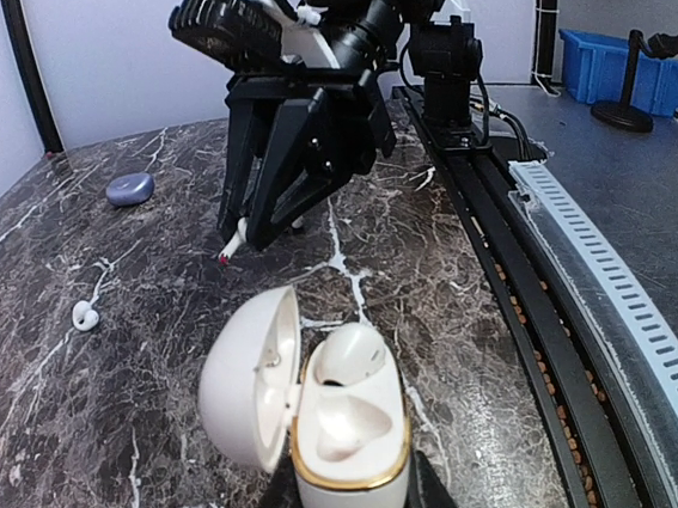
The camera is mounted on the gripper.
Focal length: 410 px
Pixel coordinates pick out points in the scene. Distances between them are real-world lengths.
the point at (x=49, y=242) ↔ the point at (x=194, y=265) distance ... 22.8 centimetres
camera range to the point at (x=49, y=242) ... 40.2 centimetres
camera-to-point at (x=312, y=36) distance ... 19.3 centimetres
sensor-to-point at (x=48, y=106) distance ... 68.4 centimetres
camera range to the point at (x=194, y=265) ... 33.9 centimetres
